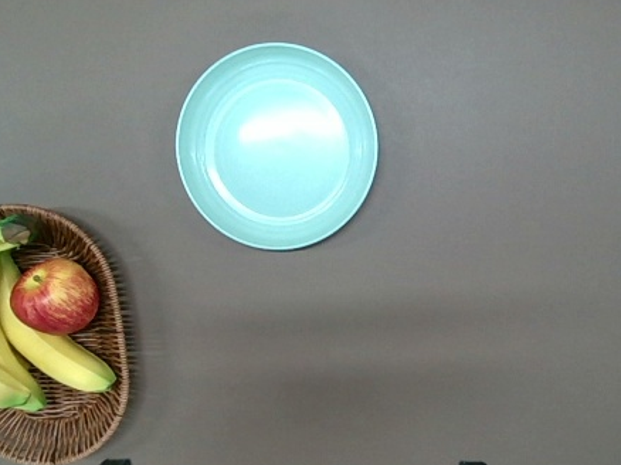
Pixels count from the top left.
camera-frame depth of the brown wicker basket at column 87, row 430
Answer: In this image, the depth of the brown wicker basket at column 87, row 430 is roughly 0.59 m.
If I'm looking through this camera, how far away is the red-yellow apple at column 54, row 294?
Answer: From the look of it, the red-yellow apple at column 54, row 294 is 0.53 m from the camera.
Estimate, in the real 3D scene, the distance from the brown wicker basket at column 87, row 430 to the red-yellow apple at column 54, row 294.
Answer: A string stretched from the brown wicker basket at column 87, row 430 to the red-yellow apple at column 54, row 294 would measure 0.17 m.
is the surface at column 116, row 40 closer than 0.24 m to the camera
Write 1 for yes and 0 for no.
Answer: 0
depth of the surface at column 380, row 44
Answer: Looking through the camera, the surface at column 380, row 44 is about 0.55 m away.
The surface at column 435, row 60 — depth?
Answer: Seen from the camera, the surface at column 435, row 60 lies at a depth of 0.54 m.
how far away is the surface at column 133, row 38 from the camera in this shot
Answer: The camera sees the surface at column 133, row 38 at a depth of 0.57 m.
